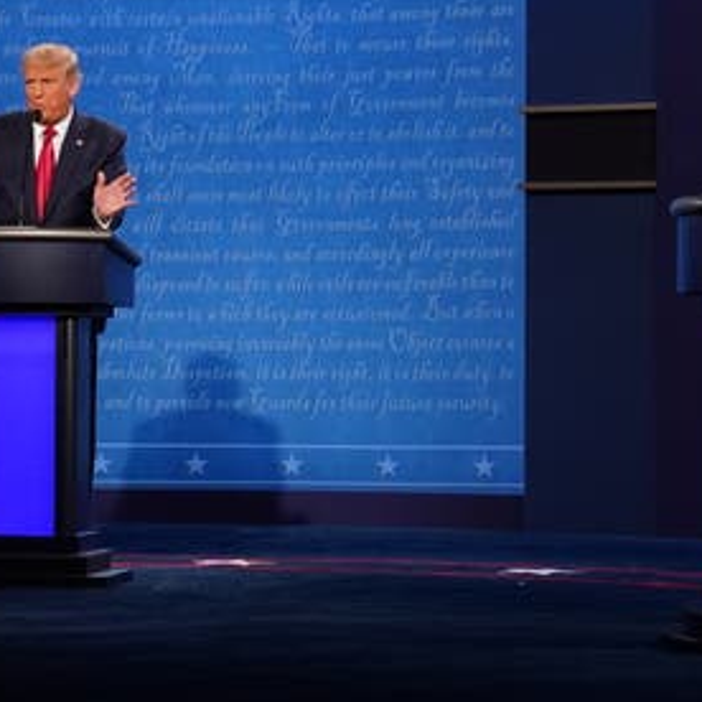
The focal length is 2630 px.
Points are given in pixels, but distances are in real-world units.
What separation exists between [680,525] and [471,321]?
1129 millimetres

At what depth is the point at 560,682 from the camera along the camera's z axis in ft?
16.4

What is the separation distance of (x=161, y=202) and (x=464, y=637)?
4691 mm

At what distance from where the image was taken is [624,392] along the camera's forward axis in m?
9.72

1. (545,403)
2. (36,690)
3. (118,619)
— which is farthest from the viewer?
(545,403)

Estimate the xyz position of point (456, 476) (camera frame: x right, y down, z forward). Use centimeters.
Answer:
(40, 48, 1002)

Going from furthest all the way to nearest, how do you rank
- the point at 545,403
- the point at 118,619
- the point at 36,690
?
the point at 545,403
the point at 118,619
the point at 36,690

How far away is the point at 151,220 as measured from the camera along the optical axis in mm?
10336

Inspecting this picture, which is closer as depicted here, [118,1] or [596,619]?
[596,619]

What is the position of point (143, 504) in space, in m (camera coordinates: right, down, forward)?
(-0.80, 0.59, 10.29)

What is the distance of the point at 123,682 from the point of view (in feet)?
16.3

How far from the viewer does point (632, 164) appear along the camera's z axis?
31.8 feet

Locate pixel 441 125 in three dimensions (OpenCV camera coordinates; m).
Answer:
(0.34, -0.86, 10.03)

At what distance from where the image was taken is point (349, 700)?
15.4 feet

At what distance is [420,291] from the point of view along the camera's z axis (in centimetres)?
1007

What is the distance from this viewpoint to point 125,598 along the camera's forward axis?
6.90 meters

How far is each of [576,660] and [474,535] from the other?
13.8 feet

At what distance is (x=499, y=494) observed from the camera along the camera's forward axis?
32.7 ft

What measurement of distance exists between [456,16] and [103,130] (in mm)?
2766

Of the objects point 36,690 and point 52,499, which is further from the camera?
point 52,499

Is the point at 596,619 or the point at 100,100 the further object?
the point at 100,100

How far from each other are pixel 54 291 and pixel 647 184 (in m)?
3.16

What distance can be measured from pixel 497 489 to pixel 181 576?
255cm
